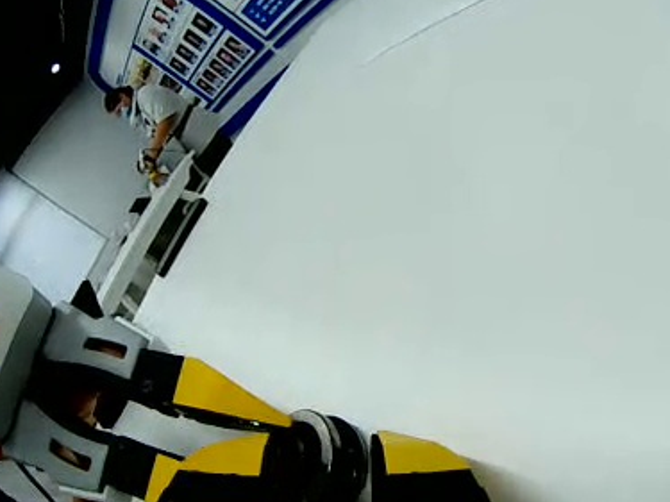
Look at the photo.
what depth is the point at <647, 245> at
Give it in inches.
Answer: 3.4 in
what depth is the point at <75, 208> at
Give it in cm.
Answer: 353.1 cm
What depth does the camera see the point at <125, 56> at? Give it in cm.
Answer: 299.2 cm
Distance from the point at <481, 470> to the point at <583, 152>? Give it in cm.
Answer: 12.0 cm
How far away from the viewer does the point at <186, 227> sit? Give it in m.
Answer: 0.607 m
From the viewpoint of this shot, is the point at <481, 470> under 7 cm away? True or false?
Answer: False
